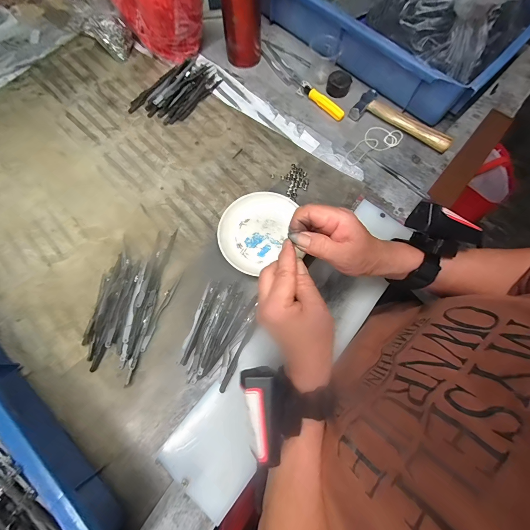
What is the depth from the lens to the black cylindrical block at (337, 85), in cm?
45.7
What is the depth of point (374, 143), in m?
0.424
